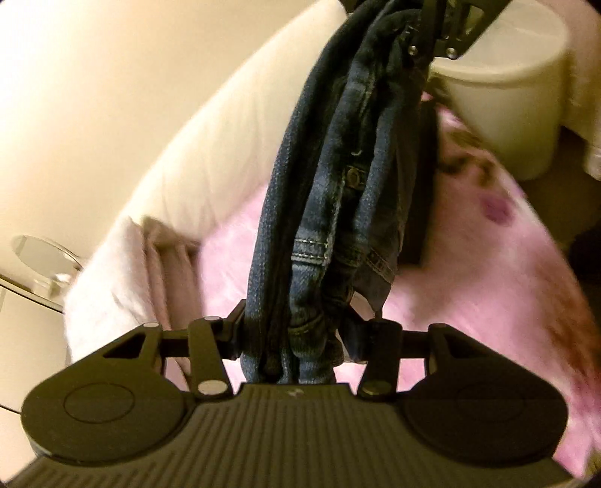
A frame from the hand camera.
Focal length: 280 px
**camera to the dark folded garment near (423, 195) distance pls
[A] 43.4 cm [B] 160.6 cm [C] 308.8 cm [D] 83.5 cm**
A

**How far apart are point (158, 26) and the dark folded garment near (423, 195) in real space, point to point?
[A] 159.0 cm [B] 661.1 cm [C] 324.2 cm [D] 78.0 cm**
D

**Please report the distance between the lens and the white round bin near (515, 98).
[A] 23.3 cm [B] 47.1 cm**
B

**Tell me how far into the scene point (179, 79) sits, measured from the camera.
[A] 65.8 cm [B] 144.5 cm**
A

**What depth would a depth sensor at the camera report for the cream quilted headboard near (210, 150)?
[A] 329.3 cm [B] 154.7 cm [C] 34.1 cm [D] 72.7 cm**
D

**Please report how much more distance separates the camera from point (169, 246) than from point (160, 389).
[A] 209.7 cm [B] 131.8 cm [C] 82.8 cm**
C

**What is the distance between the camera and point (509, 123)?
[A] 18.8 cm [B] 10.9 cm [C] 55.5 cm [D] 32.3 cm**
C

